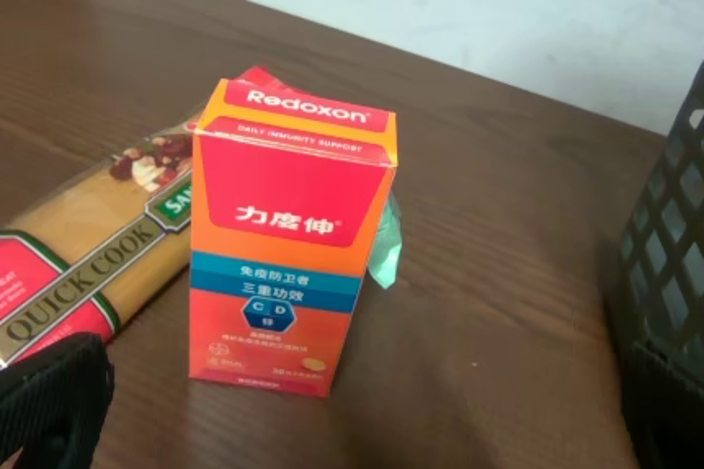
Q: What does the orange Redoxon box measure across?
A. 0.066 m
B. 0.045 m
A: A. 0.066 m
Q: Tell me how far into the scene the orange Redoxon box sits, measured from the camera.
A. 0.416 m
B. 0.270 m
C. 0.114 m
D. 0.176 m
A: D. 0.176 m
